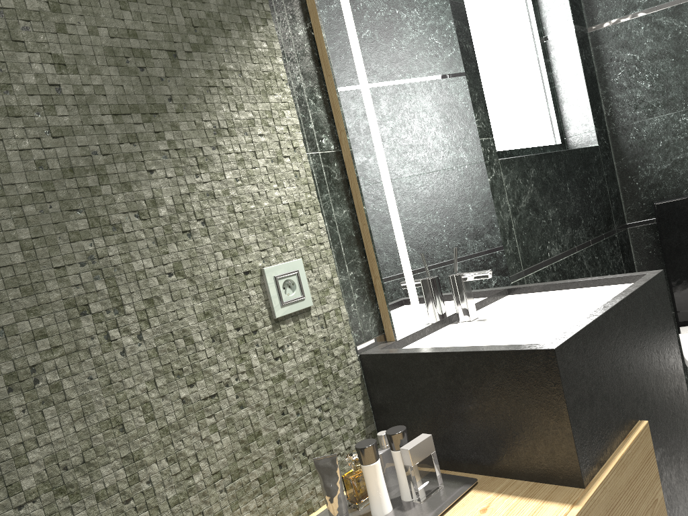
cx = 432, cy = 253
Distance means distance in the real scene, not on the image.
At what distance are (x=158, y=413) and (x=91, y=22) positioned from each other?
819 mm

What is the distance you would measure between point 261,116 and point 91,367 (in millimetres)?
720

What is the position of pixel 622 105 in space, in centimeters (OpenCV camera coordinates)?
(107, -83, 329)

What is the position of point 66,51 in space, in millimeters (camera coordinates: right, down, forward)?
(-726, -402, 1167)

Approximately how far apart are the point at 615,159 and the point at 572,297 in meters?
1.56

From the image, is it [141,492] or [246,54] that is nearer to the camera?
[141,492]

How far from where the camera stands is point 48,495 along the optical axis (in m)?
1.05

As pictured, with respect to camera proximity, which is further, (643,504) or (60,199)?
(643,504)

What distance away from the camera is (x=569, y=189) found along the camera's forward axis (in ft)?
9.35

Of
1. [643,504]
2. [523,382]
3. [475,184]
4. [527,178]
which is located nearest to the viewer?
[523,382]

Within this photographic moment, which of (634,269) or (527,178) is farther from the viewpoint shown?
(634,269)

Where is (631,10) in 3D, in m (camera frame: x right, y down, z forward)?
(1.09, -1.33, 3.20)

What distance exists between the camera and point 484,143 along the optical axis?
2.31m

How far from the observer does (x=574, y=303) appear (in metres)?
2.05

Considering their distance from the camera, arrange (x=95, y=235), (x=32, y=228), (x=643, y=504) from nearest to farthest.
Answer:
(x=32, y=228) < (x=95, y=235) < (x=643, y=504)

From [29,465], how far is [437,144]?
1423mm

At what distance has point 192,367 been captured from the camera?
128 cm

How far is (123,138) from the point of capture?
48.6 inches

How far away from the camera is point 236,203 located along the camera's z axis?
142cm

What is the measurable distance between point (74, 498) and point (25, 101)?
742mm

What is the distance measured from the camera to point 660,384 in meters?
1.73

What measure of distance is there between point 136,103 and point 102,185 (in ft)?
0.66

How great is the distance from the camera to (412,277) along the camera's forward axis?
181 centimetres
